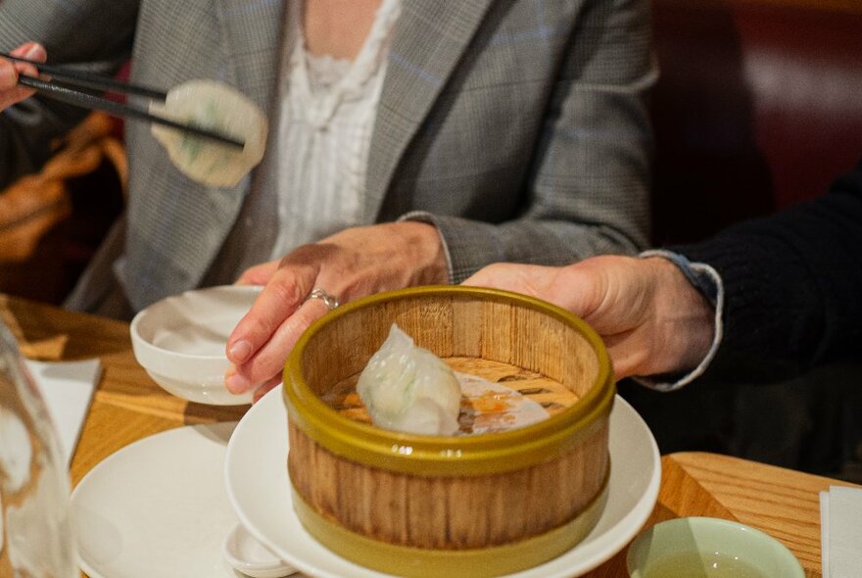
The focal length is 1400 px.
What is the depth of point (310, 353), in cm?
69.0
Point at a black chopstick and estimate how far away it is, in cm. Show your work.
Position in the image: (118, 108)
Edges: (18, 80), (243, 145)
Size in the image = sqrt((243 - 18)**2 + (145 - 80)**2) = 234 px
Physical size ~ 13.5 cm
Distance from the camera = focal length * physical size / size in the image = 1400 * 13.5 / 234 = 80.8 cm
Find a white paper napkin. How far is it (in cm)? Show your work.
Position in the image: (67, 396)
Edges: (64, 361), (71, 463)
Size in the image = sqrt((71 - 64)**2 + (463 - 361)**2) = 102 px
Physical size ~ 6.7 cm
Distance from the camera = focal length * physical size / size in the image = 1400 * 6.7 / 102 = 92.0 cm
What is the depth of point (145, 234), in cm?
115.3
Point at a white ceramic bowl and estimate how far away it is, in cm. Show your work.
Position in the image: (192, 342)
Edges: (169, 392), (218, 286)
Size in the image = sqrt((218 - 169)**2 + (392 - 286)**2) = 117 px
Physical size ~ 7.5 cm
Distance from the camera = focal length * physical size / size in the image = 1400 * 7.5 / 117 = 89.7 cm
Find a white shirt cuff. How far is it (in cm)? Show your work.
Position in the image: (712, 295)
Edges: (682, 386), (699, 263)
Size in the image = sqrt((699 - 682)**2 + (386 - 263)**2) = 124 px
Physical size ~ 8.4 cm
Distance from the camera = focal length * physical size / size in the image = 1400 * 8.4 / 124 = 94.8 cm
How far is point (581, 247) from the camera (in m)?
1.07
